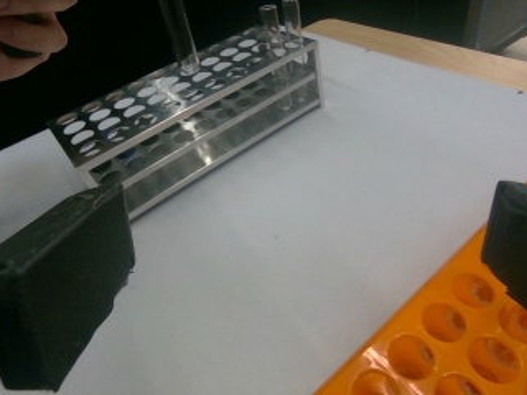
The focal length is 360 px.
**To land on the test tube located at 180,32, should the metal tube rack located at 152,135 move up or down on screen?**
Up.

**camera fixed. does the test tube move left or right to get centred horizontally?**
Right.

**To be horizontally centred in the wrist-camera photo, does the metal tube rack located at 152,135 need to move right or left?**
Right.

